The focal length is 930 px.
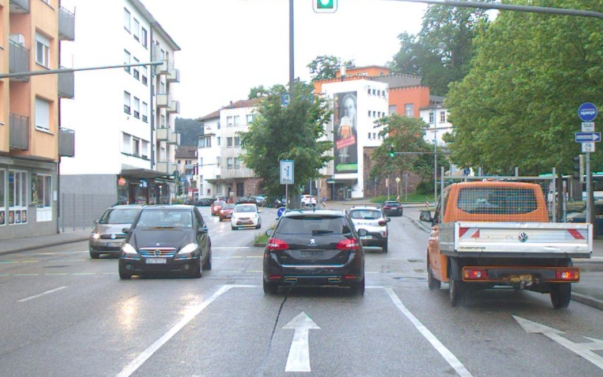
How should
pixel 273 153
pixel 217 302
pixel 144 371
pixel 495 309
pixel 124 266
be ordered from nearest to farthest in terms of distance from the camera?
pixel 144 371 → pixel 495 309 → pixel 217 302 → pixel 124 266 → pixel 273 153

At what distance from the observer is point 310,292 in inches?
649

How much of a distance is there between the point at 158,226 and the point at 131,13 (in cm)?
5164

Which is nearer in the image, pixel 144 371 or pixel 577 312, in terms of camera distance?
pixel 144 371

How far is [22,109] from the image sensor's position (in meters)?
42.3

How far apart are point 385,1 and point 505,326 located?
998 cm

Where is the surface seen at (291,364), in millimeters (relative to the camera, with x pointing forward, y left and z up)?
(8766, 93, -1577)

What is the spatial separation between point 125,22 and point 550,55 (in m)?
37.9

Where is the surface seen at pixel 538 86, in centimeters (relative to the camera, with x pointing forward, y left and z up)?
(3694, -948, 391)

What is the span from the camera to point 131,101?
70.9 metres

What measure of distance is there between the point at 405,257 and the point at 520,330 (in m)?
17.5

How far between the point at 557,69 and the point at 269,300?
24.6 metres

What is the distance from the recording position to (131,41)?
70.9m

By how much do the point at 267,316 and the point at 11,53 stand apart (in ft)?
97.5

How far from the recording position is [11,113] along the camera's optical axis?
39107 mm

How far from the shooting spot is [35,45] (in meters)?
42.9

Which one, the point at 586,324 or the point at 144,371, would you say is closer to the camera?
the point at 144,371

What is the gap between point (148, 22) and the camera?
78.5 metres

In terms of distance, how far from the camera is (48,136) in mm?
44887

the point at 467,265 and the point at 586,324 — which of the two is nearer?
the point at 586,324

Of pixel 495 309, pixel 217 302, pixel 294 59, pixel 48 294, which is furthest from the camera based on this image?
pixel 294 59

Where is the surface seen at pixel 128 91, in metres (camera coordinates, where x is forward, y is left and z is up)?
(69.79, 12.84, 6.86)

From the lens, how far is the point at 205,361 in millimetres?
8975
